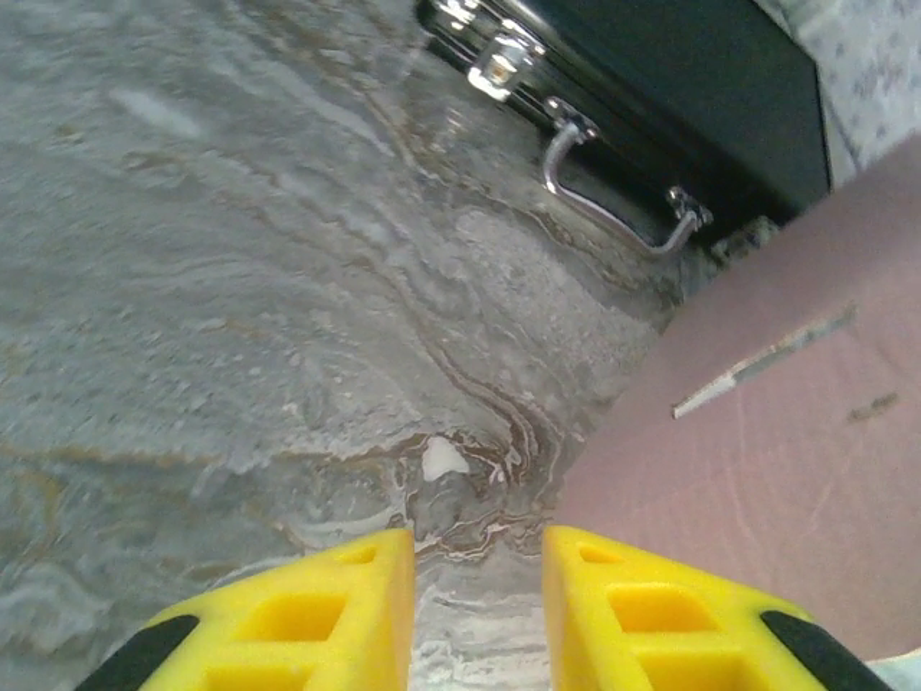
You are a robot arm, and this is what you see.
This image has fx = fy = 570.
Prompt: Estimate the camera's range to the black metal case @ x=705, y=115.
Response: 12.6 in.

